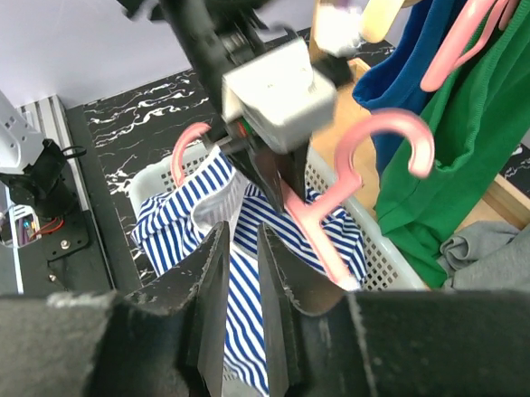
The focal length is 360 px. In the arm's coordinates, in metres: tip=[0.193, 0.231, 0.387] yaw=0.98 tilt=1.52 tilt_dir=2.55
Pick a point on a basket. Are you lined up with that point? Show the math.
Basket: pixel (390, 272)
Going straight down, the gripper lands at: (256, 358)
Gap right in the picture ≈ 0.164 m
Gap up in the picture ≈ 0.099 m
Picture right, in the arm's axes = (cos(yaw), sin(yaw)) = (cos(0.98), sin(0.98)) = (0.557, 0.830)
Picture up, in the arm's axes = (-sin(yaw), cos(yaw)) = (-0.830, 0.557)
Move = gap right · picture right + gap up · picture up = 0.164 · (0.557, 0.830) + 0.099 · (-0.830, 0.557) = (0.009, 0.191) m
Goal = tip + move = (0.193, 0.231) + (0.009, 0.191) = (0.202, 0.422) m
Length of the move = √(0.009² + 0.191²) = 0.191 m
Lined up (within 0.02 m)? 0.191 ≥ 0.02, so no
